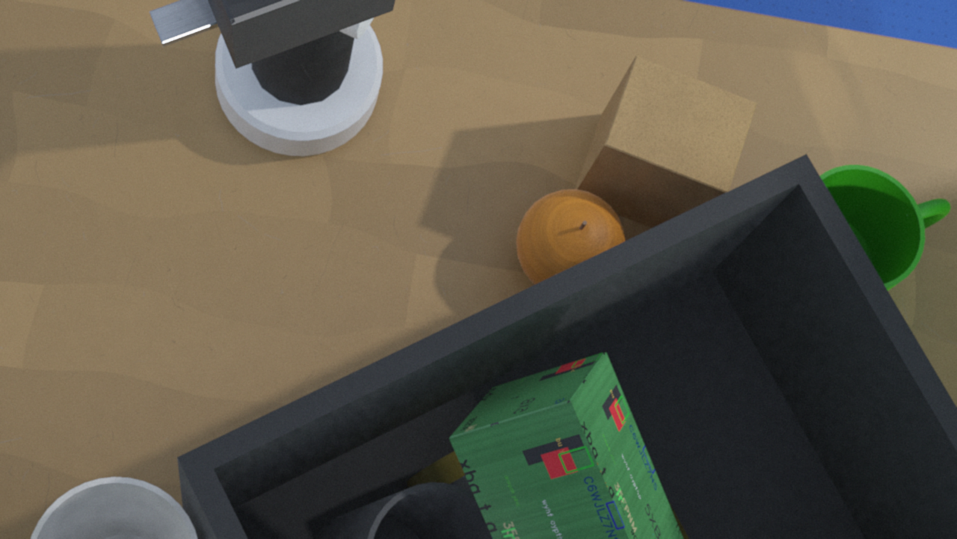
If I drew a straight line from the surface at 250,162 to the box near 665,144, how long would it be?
262 millimetres.
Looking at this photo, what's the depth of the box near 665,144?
988 millimetres.
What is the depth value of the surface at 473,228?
1054 millimetres.
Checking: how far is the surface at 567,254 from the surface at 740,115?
135 millimetres.
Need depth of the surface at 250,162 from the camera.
1044 millimetres.
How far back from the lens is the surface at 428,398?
961 millimetres.
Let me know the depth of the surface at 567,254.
996 millimetres.
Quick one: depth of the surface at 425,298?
1036 millimetres.
